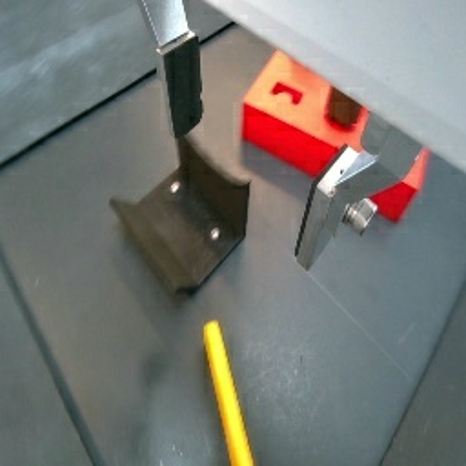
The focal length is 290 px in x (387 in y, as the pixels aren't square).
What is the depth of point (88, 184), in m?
0.381
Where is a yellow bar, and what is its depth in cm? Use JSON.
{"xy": [228, 405], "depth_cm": 23.0}
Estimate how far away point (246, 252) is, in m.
0.339
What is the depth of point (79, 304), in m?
0.307
